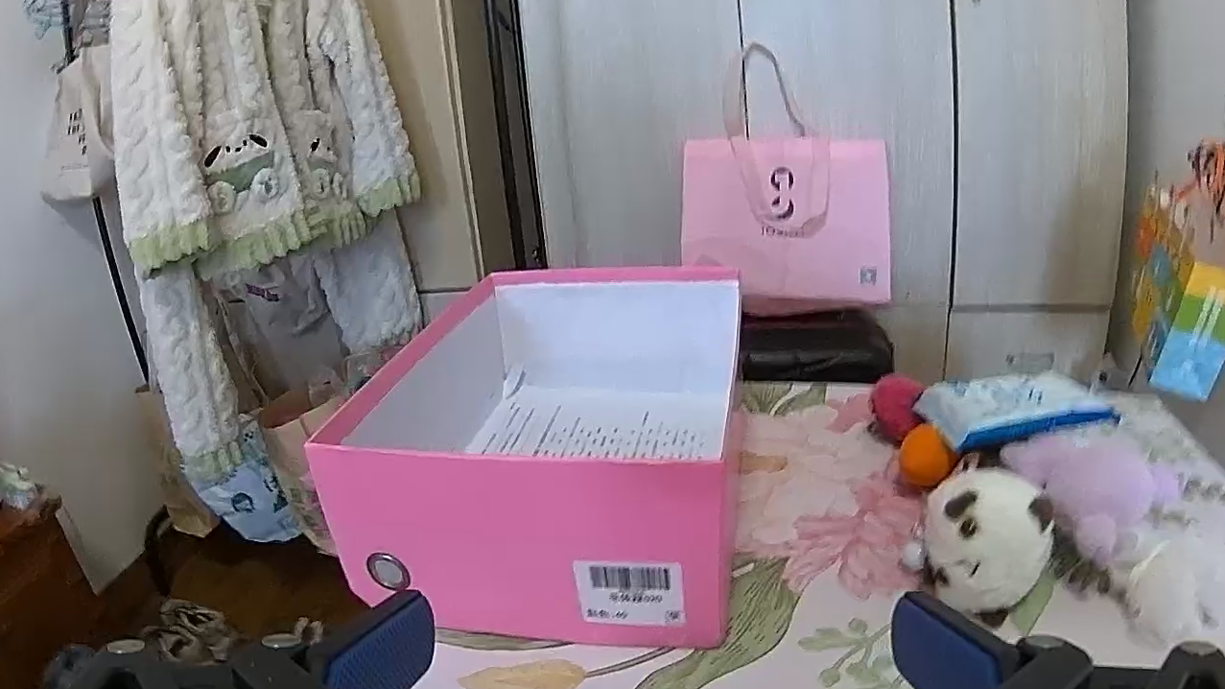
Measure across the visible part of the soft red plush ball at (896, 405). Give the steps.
True size ~ 4.9 cm
Endpoints: (893, 442), (900, 375)
Apparent size = sqrt((900 - 893)**2 + (442 - 375)**2) = 67 px
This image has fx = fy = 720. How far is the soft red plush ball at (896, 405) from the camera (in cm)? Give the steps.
Distance from the camera = focal length * true size / apparent size = 720 * 4.9 / 67 = 52.7 cm
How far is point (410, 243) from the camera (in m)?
1.32
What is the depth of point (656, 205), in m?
1.15
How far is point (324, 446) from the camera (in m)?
0.32
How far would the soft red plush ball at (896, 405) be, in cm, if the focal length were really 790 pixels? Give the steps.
Distance from the camera = focal length * true size / apparent size = 790 * 4.9 / 67 = 57.8 cm
